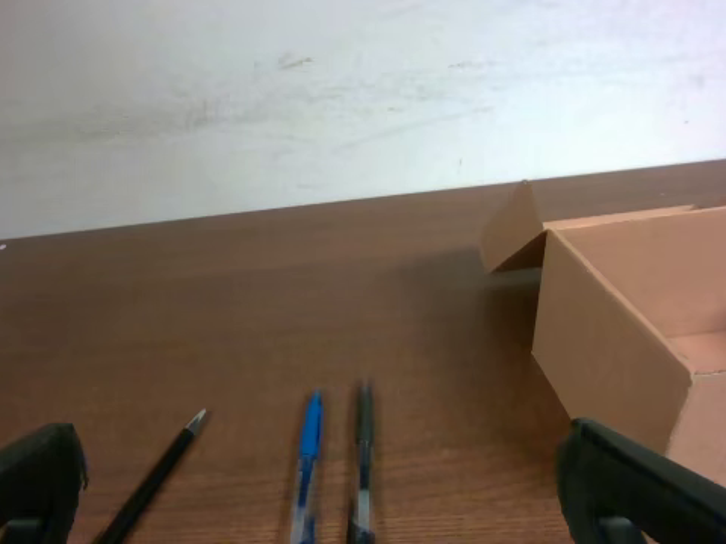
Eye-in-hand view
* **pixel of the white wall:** <298, 106>
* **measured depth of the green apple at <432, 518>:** No green apple in view
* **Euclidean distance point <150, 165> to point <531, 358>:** 48.2 cm
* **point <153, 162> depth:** 58.1 cm
